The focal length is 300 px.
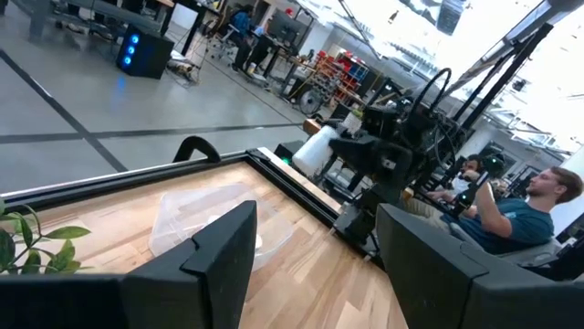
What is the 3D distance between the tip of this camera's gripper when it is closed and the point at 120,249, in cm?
40.0

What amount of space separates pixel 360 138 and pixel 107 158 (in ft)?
6.712

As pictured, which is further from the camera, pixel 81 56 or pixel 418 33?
pixel 418 33

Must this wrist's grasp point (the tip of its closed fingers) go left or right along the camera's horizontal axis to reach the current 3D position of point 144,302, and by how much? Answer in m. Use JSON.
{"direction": "left", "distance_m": 0.031}

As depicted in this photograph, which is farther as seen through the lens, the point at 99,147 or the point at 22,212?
the point at 99,147

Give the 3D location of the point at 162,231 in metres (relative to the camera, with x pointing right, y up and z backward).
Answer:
(-0.210, -0.104, -0.472)

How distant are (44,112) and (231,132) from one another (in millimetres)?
1813

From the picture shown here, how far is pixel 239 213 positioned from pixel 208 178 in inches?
24.07

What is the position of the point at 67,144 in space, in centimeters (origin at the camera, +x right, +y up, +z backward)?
(-146.9, 14.4, -190.1)

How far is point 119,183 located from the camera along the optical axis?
1.625 feet

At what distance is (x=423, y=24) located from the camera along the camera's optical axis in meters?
4.719

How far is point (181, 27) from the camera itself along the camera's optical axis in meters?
4.810

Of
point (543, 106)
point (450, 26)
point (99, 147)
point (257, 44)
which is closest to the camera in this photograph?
point (99, 147)

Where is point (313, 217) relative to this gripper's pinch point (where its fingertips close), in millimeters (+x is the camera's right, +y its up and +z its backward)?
(42, -115, -687)

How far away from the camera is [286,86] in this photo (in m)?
5.320

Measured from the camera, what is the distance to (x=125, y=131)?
239.5 centimetres

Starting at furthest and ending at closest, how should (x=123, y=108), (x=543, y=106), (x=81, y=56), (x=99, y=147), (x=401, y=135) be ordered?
(x=543, y=106), (x=81, y=56), (x=123, y=108), (x=99, y=147), (x=401, y=135)

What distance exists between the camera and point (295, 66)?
5210mm

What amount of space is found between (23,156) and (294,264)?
184.8 cm

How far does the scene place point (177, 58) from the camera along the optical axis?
4272 mm

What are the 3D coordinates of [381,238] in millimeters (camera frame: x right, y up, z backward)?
(30, -24, -99)

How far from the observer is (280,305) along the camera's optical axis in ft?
1.551

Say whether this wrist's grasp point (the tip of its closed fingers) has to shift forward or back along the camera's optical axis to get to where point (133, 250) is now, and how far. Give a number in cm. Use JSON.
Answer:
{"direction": "forward", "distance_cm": 30.5}

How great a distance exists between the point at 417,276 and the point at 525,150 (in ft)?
18.244

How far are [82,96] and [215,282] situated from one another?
3071 millimetres

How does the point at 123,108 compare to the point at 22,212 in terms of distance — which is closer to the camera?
the point at 22,212

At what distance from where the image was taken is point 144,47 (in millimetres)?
3333
